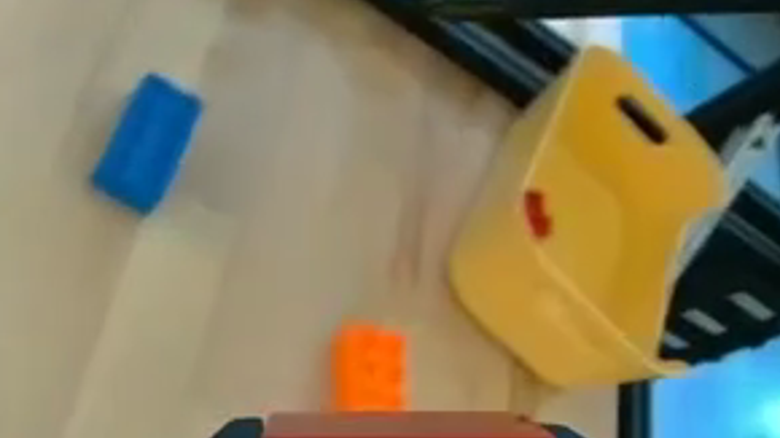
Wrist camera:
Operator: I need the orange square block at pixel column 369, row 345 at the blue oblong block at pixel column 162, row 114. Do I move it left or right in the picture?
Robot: left
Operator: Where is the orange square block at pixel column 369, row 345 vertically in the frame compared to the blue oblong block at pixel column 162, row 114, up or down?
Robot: down
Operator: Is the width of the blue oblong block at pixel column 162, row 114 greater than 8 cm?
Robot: no
